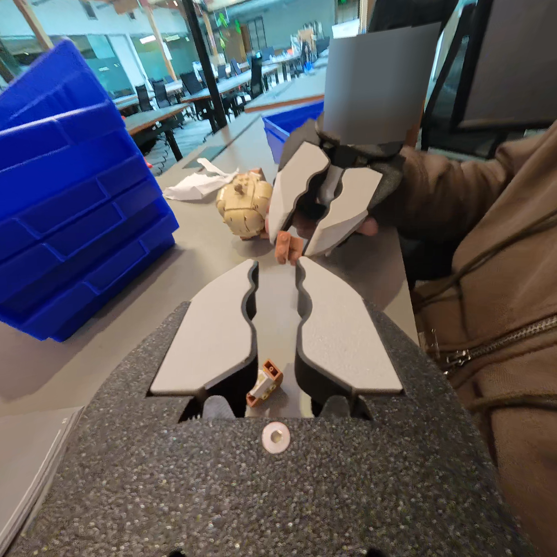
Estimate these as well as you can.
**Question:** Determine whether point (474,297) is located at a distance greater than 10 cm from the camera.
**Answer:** Yep.

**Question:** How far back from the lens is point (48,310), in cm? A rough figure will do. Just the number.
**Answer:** 23

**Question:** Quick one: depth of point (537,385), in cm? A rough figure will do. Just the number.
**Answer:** 12

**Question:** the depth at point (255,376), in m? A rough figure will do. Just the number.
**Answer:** 0.08

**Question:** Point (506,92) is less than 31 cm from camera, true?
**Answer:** Nope.

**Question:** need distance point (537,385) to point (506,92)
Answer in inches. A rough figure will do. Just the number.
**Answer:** 29

